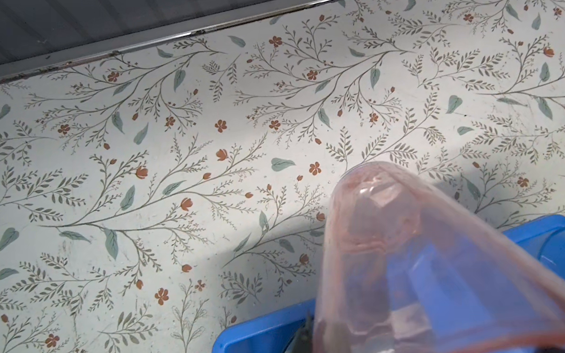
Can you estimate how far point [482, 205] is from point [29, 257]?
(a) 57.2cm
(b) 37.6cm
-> a
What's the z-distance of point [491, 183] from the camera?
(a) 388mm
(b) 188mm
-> a
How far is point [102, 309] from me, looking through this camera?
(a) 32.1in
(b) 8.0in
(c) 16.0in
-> c
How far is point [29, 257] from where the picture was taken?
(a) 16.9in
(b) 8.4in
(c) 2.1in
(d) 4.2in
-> a
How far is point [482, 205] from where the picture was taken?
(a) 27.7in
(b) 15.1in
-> b
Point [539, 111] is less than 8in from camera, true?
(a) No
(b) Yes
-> a
